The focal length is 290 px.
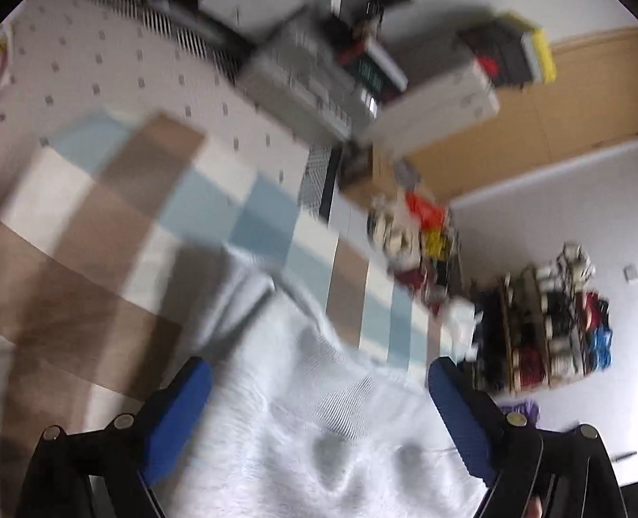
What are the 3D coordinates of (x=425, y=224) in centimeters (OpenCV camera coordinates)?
(61.9, -20.8, 163.1)

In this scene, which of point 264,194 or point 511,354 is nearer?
point 264,194

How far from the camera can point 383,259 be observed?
1298 mm

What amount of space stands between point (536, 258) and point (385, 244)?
1.237 metres

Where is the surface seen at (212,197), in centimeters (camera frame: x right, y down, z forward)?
(-9.4, -5.6, 24.7)

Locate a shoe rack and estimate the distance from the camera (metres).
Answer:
[556, 329], 1.084 metres

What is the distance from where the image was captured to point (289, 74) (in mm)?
930

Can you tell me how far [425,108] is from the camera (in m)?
1.168

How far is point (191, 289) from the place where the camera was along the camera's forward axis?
0.213 m

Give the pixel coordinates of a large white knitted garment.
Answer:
(319,442)

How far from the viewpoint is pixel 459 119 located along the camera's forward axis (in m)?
1.171

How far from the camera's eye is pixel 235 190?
0.868 ft

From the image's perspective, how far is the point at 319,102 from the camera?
1019 millimetres

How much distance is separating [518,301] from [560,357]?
17.11 inches

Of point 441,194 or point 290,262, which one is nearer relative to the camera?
point 290,262

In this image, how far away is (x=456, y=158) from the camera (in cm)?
188.8

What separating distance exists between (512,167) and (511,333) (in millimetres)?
1256

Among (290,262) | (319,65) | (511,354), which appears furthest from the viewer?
(511,354)

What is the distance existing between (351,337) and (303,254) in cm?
10.4
